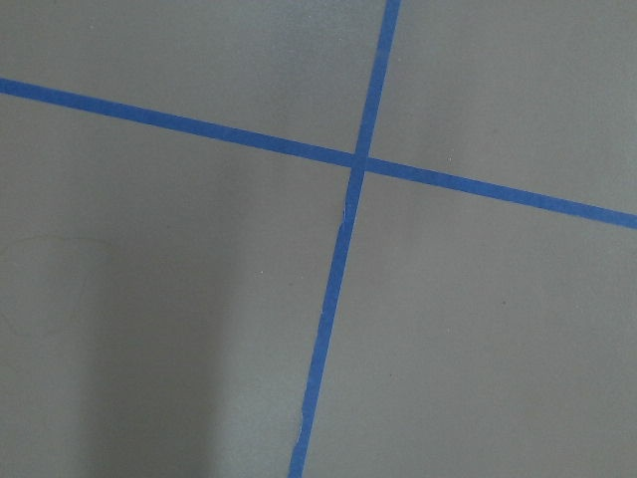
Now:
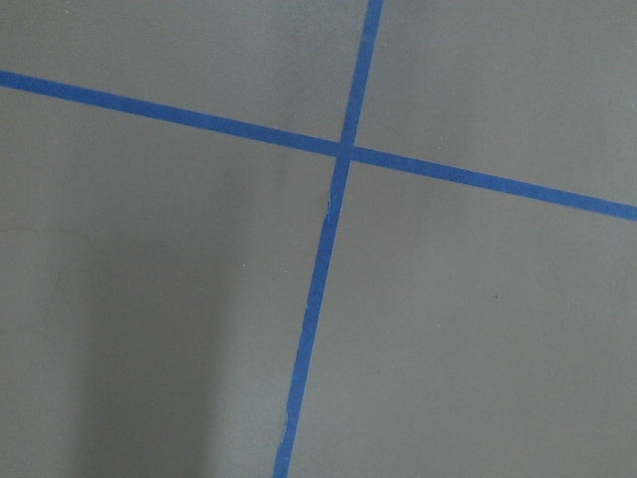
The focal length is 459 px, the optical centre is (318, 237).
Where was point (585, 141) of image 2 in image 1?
[591, 153]
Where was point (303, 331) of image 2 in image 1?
[318, 335]
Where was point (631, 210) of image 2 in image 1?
[634, 219]
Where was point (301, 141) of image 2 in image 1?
[317, 152]
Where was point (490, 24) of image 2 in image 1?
[500, 39]
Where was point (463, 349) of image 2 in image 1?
[472, 352]
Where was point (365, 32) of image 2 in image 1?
[380, 47]
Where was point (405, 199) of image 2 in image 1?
[417, 208]
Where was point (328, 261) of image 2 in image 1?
[343, 268]
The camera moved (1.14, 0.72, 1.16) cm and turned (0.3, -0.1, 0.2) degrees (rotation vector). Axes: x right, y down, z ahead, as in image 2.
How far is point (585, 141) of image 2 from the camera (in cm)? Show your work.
Same point in image 1: (591, 153)
Lens distortion: small
With the camera's turn undone = (591, 153) rotated by (-0.3, 0.1, -0.2) degrees = (592, 154)
Disparity in y = 154 - 141 = 13 px
Pixels from centre = 154 - 237 = -83 px
Depth = (focal length * move down - pixels from centre * move ahead) / disparity = (459 * 0.72 - (-83) * 1.16) / 13 = (330.48 - (-96.28)) / 13 = 426.76 / 13 = 32.8 cm
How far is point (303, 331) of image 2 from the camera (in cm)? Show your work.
Same point in image 1: (318, 335)
Lens distortion: small
With the camera's turn undone = (318, 335) rotated by (-0.3, 0.1, -0.2) degrees = (319, 338)
Disparity in x = 319 - 303 = 16 px
Pixels from centre = 319 - 318 = 1 px
Depth = (focal length * move right - pixels from centre * move ahead) / disparity = (459 * 1.14 - 1 * 1.16) / 16 = (523.26 - 1.16) / 16 = 522.1 / 16 = 32.6 cm
